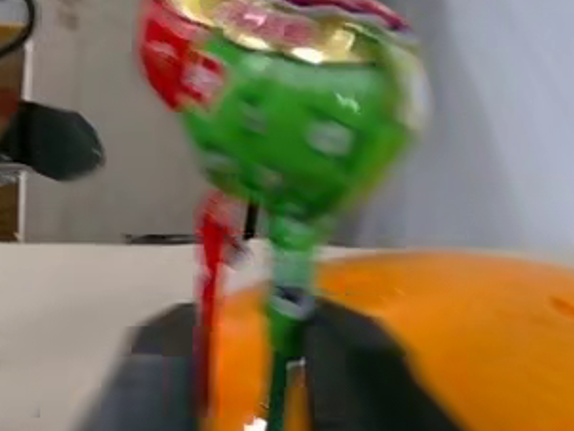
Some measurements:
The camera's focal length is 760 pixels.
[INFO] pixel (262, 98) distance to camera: 0.09 m
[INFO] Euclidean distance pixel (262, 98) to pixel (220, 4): 0.02 m
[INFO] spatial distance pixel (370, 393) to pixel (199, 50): 0.05 m
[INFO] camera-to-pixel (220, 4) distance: 0.10 m
